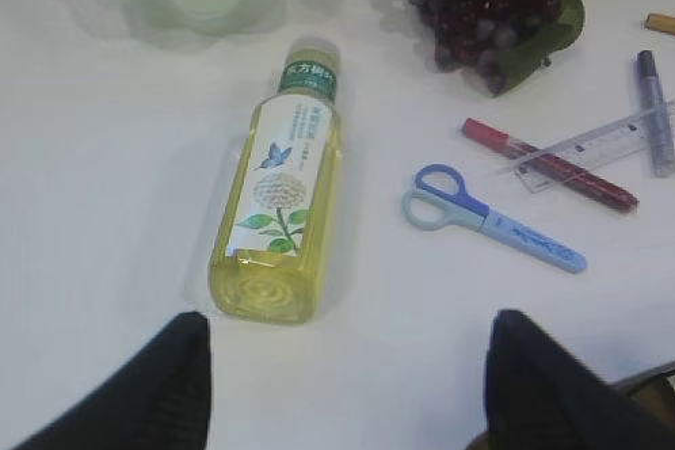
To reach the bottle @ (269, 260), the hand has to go left.
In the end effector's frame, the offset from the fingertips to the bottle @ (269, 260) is 39 mm to the left, 89 mm down and 203 mm forward.
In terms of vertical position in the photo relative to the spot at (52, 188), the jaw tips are further down.
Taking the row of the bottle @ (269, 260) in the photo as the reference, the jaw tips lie below it.
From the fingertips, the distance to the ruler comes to 424 mm.
